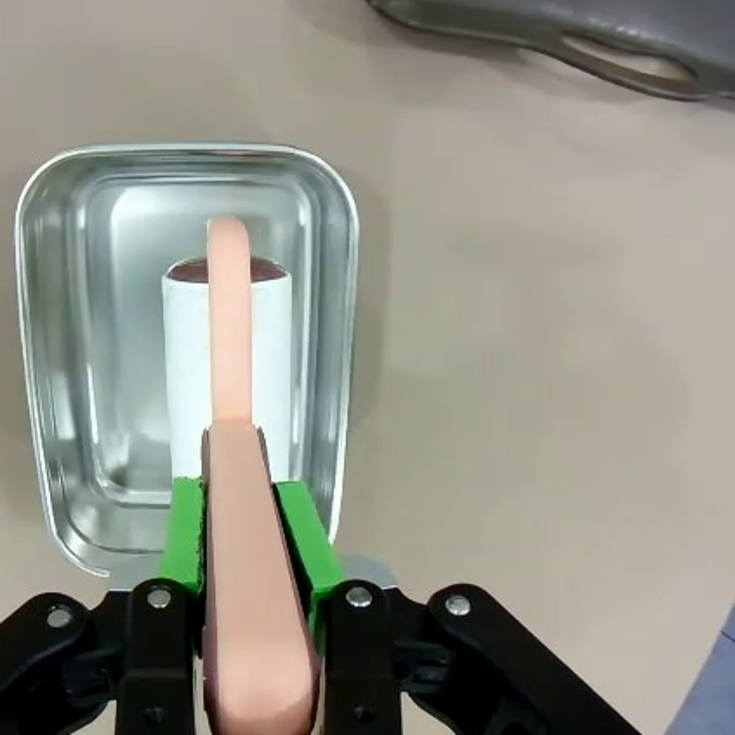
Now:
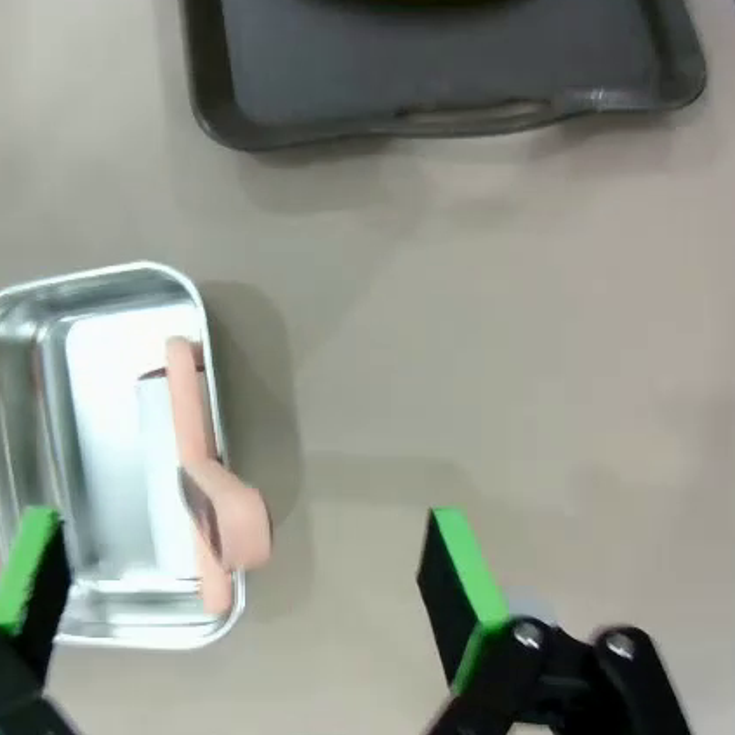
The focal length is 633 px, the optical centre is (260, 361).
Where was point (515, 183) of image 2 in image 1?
[634, 134]
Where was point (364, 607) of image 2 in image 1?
[405, 522]
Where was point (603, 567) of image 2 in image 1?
[615, 502]
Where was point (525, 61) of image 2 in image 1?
[673, 19]
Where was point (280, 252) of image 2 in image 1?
[395, 147]
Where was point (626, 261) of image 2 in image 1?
[703, 235]
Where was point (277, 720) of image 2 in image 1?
hidden
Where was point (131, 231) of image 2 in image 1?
[214, 84]
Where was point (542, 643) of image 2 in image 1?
on the gripper
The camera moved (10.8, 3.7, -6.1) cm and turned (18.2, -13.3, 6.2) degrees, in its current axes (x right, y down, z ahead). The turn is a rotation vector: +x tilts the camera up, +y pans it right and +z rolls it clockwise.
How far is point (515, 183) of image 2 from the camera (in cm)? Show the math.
In image 1: (634, 134)
Lens distortion: too large to triangulate
Depth: about 30.6 cm
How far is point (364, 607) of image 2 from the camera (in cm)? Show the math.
In image 1: (405, 522)
Lens distortion: too large to triangulate
Depth: about 32.5 cm
